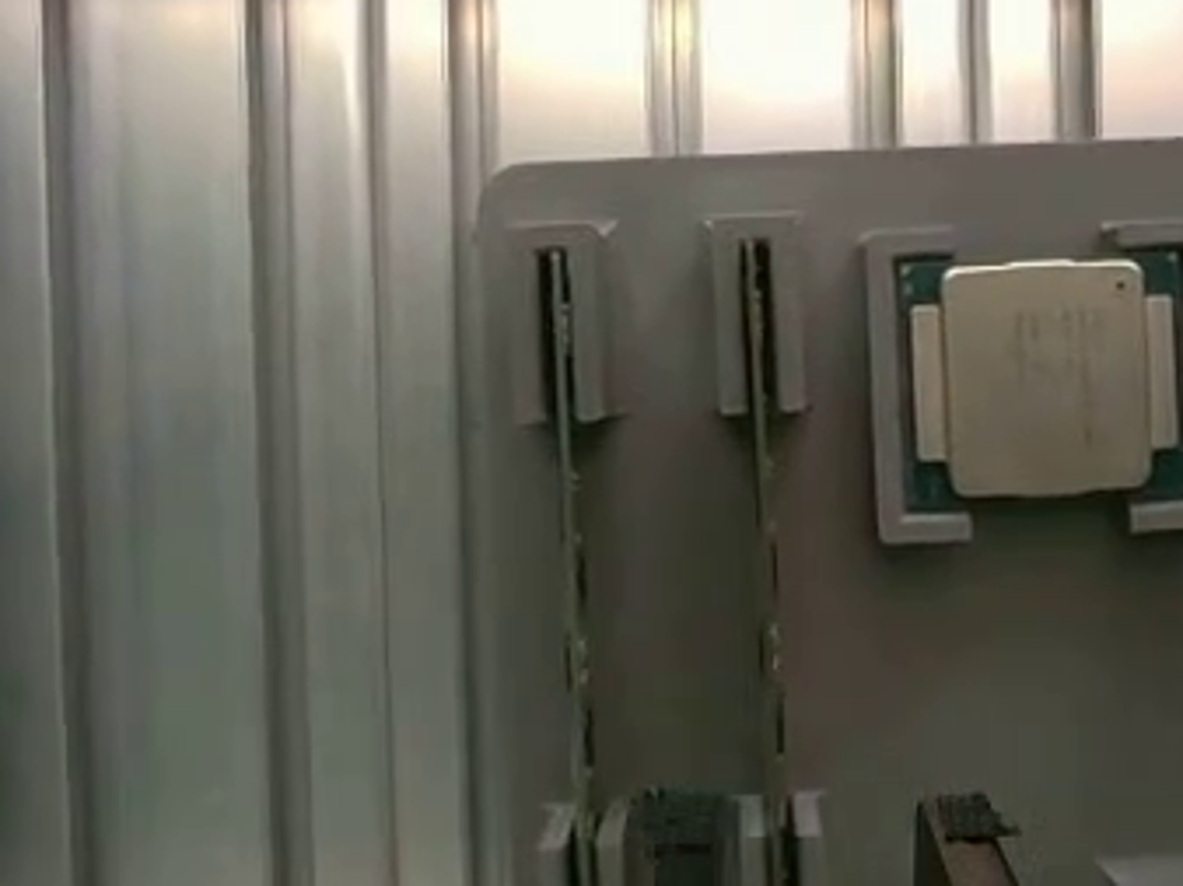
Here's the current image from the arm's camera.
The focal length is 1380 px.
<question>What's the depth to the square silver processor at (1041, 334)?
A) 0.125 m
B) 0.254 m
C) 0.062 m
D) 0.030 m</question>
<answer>B</answer>
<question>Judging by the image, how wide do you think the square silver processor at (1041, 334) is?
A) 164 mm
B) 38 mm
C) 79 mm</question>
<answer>B</answer>
